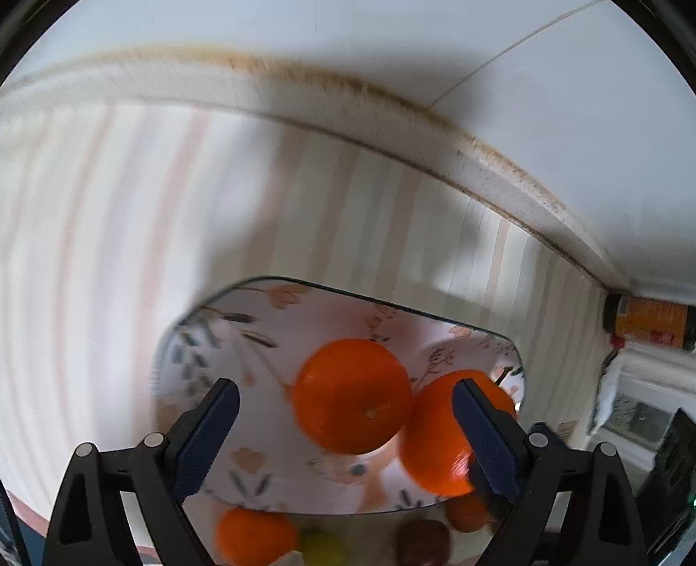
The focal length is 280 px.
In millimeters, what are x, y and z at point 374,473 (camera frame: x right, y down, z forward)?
(20, 137, 169)

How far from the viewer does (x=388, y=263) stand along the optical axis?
171 millimetres

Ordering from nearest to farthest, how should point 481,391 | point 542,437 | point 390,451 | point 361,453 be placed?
point 542,437 → point 481,391 → point 361,453 → point 390,451

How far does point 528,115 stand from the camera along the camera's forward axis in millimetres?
113

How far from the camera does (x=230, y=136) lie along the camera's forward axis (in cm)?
13.9

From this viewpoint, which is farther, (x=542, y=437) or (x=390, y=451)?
(x=390, y=451)

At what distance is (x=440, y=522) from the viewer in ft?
0.66

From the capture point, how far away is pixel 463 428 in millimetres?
93

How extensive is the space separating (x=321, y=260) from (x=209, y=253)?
0.06 m

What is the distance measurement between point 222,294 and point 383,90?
133 mm

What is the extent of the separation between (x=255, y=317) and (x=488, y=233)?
0.561 ft

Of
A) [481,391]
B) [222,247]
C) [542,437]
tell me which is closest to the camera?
[542,437]

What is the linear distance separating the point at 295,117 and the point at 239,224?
0.241 ft

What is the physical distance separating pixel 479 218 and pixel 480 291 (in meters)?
0.05

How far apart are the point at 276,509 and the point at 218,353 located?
0.358 feet

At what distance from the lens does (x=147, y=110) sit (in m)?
0.12

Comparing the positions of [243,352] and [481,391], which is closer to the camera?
[481,391]

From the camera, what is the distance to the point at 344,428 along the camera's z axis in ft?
0.37

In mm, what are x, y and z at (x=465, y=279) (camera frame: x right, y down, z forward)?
(83, -3, 188)

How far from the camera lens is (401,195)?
170mm

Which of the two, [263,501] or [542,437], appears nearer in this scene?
[542,437]

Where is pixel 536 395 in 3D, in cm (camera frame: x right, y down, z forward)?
(19.8, 11.4, 22.9)

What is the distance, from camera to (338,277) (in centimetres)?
16.3
